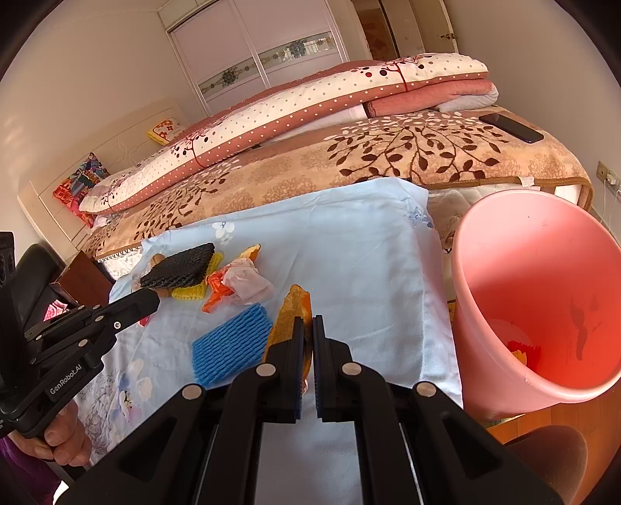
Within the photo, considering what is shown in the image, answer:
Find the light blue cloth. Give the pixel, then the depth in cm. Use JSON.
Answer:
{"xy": [349, 249], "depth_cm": 25.4}

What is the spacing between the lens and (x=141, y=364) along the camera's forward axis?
22.9 centimetres

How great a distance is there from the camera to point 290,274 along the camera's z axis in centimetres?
25.9

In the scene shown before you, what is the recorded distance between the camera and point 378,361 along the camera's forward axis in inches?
6.30

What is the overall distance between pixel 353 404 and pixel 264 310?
0.17 meters

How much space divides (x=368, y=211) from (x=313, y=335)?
208 mm

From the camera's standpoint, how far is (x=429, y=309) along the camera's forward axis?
0.544 feet

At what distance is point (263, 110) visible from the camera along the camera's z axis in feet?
1.69

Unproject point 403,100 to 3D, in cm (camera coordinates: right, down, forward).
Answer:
(22.6, -38.9, 44.1)

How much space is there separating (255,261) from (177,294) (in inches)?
4.57

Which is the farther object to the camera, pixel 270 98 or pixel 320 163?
pixel 270 98

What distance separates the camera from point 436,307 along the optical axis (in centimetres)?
16.9

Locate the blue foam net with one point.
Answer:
(229,344)

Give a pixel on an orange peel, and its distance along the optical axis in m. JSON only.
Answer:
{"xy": [289, 319], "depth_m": 0.118}

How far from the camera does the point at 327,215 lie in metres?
0.30

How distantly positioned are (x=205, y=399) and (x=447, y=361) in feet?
0.50

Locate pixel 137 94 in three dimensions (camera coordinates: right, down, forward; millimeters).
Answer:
(-1509, -1491, 1286)

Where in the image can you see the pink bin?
(543, 295)

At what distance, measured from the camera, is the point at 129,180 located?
0.75 m

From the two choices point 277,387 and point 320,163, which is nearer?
point 277,387

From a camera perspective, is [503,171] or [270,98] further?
[270,98]
